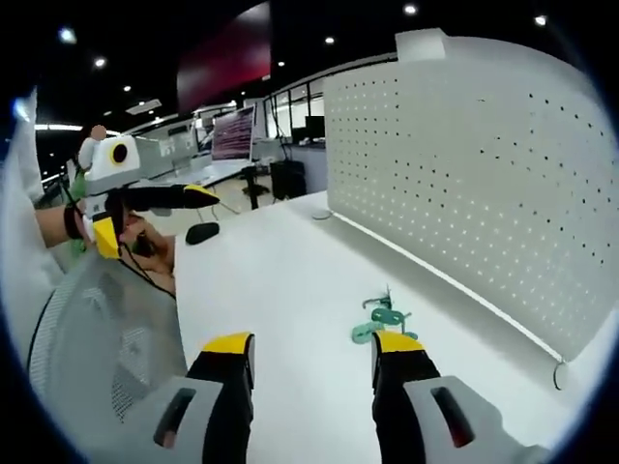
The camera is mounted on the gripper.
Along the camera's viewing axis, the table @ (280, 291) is 32 centimetres out.
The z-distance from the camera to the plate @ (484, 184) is 21 centimetres.
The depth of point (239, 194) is 323 centimetres.
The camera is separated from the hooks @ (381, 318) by 25 centimetres.
